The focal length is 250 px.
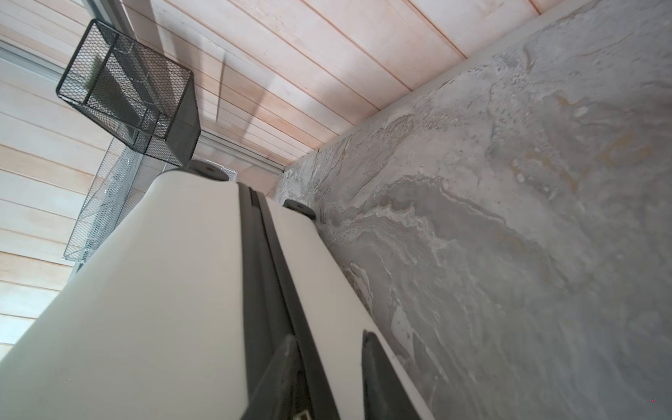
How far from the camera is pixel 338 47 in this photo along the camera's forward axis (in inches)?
11.95

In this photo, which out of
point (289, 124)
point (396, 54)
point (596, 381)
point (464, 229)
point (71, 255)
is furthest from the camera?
point (71, 255)

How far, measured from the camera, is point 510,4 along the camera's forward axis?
0.206m

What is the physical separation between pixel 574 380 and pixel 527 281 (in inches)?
1.64

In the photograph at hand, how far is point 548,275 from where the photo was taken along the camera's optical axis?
13.3cm

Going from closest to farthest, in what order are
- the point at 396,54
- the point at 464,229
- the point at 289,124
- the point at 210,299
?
the point at 210,299, the point at 464,229, the point at 396,54, the point at 289,124

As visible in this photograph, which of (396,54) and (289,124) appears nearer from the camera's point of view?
(396,54)

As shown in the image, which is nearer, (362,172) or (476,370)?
(476,370)

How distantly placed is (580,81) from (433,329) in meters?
0.164

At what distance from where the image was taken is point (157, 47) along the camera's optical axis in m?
0.431

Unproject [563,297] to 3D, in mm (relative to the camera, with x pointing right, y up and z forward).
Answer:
(108, -39, 125)

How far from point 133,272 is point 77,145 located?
2.685ft

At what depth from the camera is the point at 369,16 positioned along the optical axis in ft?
0.835

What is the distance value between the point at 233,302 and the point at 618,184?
20.6 cm

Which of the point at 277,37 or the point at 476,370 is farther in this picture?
the point at 277,37

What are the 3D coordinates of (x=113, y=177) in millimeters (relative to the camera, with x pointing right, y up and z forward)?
(-584, 81, 624)

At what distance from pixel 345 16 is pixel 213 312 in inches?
11.33

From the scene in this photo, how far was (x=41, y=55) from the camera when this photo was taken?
541mm

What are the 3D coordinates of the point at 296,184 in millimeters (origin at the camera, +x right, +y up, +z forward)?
(-101, 59, 617)

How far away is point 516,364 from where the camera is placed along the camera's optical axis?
133 millimetres

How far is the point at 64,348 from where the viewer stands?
0.319 ft

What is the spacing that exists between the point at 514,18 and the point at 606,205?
6.89 inches

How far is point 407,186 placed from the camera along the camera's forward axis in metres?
0.247
